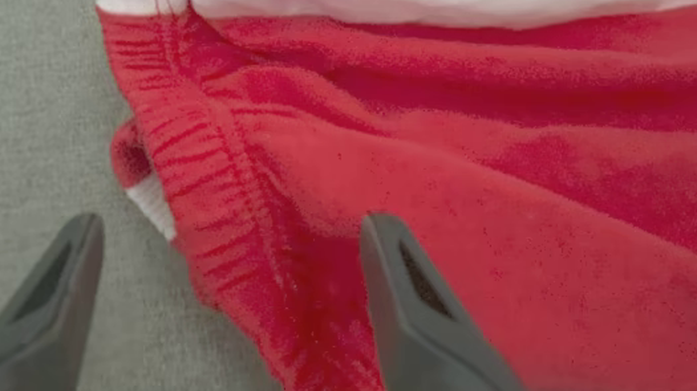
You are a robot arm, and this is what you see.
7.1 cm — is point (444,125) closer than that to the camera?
No

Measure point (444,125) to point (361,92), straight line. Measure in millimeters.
21

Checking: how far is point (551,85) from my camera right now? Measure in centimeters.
16.5

